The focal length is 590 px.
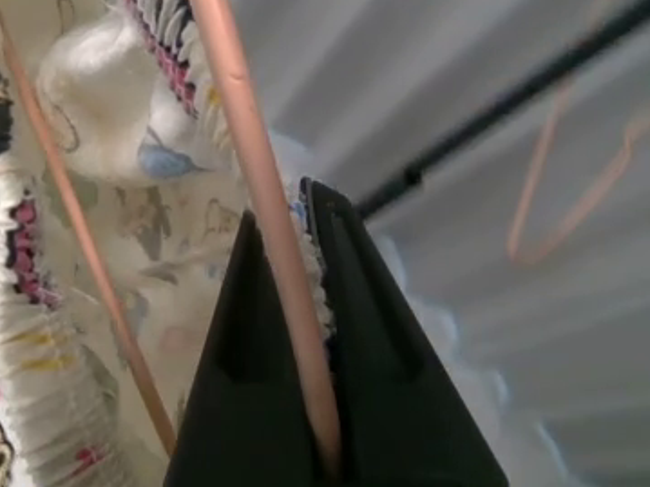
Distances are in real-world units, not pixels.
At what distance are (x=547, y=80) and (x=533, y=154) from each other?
639 mm

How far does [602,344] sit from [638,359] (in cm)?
7.0

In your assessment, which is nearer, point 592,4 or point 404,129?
point 592,4

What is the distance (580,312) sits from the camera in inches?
52.34

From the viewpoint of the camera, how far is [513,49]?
1.062 m

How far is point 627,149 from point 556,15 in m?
0.269

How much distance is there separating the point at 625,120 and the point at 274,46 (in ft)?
2.425

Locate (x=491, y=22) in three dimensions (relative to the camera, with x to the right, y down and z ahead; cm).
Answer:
(28.7, -38.7, 104.8)

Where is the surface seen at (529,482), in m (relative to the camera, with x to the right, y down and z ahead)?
(0.500, 0.592, 1.556)

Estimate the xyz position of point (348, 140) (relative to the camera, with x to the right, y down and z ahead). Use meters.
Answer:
(0.047, -0.231, 1.313)

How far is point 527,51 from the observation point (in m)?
1.054

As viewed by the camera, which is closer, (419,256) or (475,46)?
(475,46)

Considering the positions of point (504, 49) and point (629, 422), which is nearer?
point (504, 49)

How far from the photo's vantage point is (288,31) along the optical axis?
1.310 m

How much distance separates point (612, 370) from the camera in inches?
54.02

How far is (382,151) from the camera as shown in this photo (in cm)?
131.5

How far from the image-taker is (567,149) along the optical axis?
1.137m

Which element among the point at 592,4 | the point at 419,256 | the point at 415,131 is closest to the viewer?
the point at 592,4

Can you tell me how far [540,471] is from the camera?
5.198 feet

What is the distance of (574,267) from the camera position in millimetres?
1275

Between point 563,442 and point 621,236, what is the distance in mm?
666

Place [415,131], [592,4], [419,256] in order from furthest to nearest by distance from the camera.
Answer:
[419,256] > [415,131] > [592,4]

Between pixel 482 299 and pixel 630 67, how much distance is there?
25.07 inches
